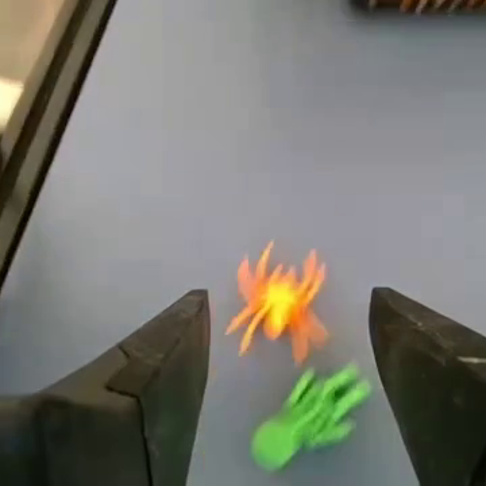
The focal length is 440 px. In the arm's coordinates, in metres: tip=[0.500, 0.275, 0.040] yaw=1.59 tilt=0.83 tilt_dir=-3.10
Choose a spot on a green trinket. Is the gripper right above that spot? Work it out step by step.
Green trinket: pixel (312, 411)
Spot straight below the gripper: (284, 344)
Offset right in the image ≈ 0.007 m
Offset up in the image ≈ -0.020 m
Image right, in the arm's axes = (cos(yaw), sin(yaw)) = (cos(1.59), sin(1.59)) = (-0.019, 1.000)
Image up, in the arm's axes = (-sin(yaw), cos(yaw)) = (-1.000, -0.019)
Move = offset right × image right + offset up × image up = 0.007 × (-0.019, 1.000) + (-0.020) × (-1.000, -0.019) = (0.020, 0.007) m
New position = tip + move = (0.500, 0.275) + (0.020, 0.007) = (0.520, 0.282) m
Length of the move = √(0.020² + 0.007²) = 0.021 m
Lined up (within 0.02 m)? 0.021 ≥ 0.02, so no
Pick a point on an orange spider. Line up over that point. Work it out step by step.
Orange spider: pixel (278, 304)
Spot straight below the gripper: (284, 344)
Offset right in the image ≈ -0.002 m
Offset up in the image ≈ 0.012 m
Image right, in the arm's axes = (cos(yaw), sin(yaw)) = (cos(1.59), sin(1.59)) = (-0.019, 1.000)
Image up, in the arm's axes = (-sin(yaw), cos(yaw)) = (-1.000, -0.019)
Move = offset right × image right + offset up × image up = -0.002 × (-0.019, 1.000) + 0.012 × (-1.000, -0.019) = (-0.012, -0.002) m
New position = tip + move = (0.500, 0.275) + (-0.012, -0.002) = (0.488, 0.273) m
Length of the move = √((-0.012)² + (-0.002)²) = 0.012 m
Lined up already (within 0.02 m)? 0.012 < 0.02, so yes
